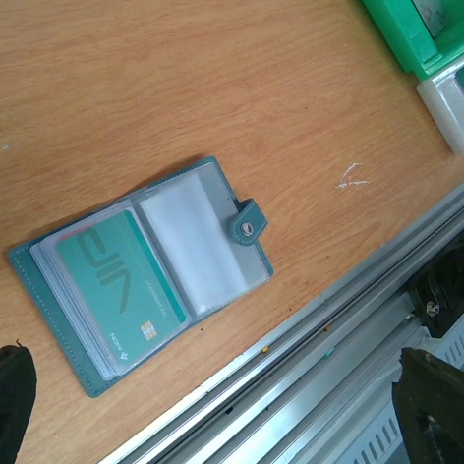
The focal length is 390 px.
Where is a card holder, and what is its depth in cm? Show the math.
Position in the image: (119, 280)
Edge pixels: (49, 325), (256, 204)
Size in pixels = sqrt((256 - 49)^2 + (325 - 204)^2) = 240 px
Real size: about 16.0 cm
Distance = focal length * real size / size in pixels = 390 * 16.0 / 240 = 26.0 cm
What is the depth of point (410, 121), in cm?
43.9
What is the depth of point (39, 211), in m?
0.239
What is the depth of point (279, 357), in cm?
31.6
